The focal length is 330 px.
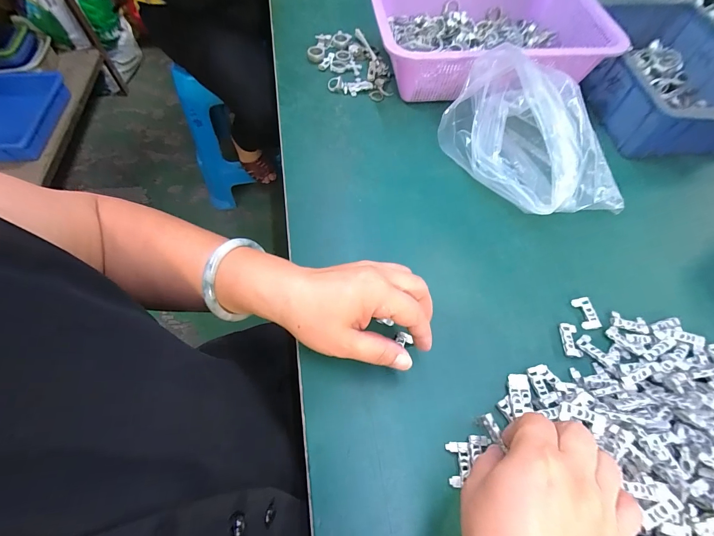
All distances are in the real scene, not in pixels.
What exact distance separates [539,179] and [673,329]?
197 millimetres

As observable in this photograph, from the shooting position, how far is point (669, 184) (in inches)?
15.78

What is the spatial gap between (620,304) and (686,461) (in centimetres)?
14.0

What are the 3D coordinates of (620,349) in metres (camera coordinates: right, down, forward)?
(0.237, 0.073, 0.296)

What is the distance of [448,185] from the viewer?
1.265 feet

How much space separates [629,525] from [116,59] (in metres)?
2.060

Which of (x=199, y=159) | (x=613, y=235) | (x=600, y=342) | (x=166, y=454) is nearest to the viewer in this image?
(x=166, y=454)

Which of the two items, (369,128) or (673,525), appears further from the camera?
(369,128)

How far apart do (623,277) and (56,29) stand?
1.911m

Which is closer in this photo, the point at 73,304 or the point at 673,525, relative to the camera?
the point at 73,304

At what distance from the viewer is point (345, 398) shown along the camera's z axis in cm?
26.9

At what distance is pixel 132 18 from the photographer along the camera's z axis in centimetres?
150.9

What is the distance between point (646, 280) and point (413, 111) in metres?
0.336

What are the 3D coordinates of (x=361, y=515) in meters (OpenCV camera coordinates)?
(0.003, 0.178, 0.237)

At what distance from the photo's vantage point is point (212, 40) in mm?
741

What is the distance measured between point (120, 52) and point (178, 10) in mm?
1043

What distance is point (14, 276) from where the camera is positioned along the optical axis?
153mm

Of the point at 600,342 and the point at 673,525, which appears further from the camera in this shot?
the point at 600,342

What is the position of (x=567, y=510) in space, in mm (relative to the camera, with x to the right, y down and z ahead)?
(110, 127, 172)

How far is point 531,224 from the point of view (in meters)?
0.360

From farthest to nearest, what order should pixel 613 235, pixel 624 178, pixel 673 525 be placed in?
pixel 624 178 → pixel 613 235 → pixel 673 525

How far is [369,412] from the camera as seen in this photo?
0.268 meters

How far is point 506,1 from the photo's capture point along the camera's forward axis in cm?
52.8
